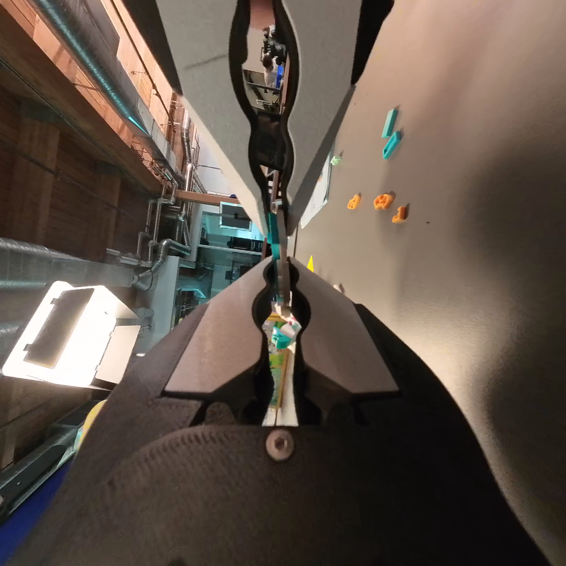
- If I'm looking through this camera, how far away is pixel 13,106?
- About 2.49 m.
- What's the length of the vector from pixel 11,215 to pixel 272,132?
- About 2.93 m.
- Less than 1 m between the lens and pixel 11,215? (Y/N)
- N.
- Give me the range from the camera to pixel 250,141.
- About 0.09 m.
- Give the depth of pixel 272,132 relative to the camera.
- About 2.05 m.
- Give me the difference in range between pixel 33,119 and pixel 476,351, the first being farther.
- About 2.50 m.
